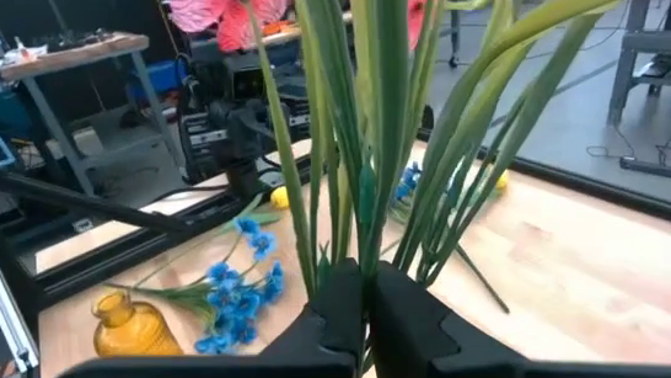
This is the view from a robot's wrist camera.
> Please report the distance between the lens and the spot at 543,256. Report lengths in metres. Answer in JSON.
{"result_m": 0.49}
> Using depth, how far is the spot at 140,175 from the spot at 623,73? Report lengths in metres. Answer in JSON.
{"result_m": 3.16}
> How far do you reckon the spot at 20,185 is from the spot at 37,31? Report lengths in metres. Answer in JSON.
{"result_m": 3.62}
